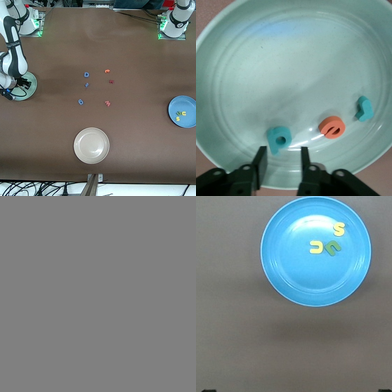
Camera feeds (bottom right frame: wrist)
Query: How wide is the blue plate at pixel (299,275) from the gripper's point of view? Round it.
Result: 20cm
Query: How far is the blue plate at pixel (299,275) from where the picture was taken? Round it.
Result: 51cm
